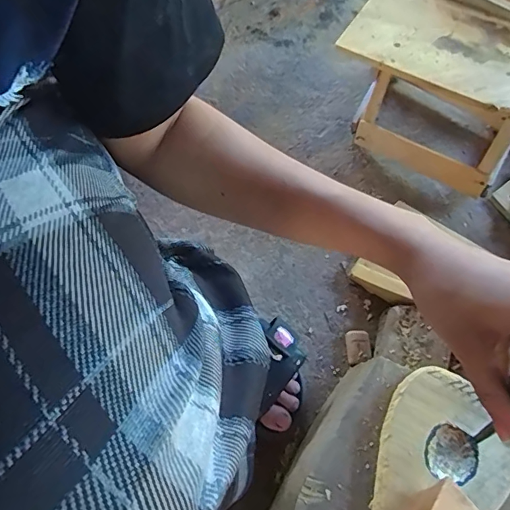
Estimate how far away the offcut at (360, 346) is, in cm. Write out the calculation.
Opposite edges: (352, 330), (352, 366)
True size ≈ 4.9 cm
Apparent size = 366 - 330 = 36 px
Focal length ≈ 450 px
Distance from the camera = focal length * true size / apparent size = 450 * 4.9 / 36 = 61.2 cm
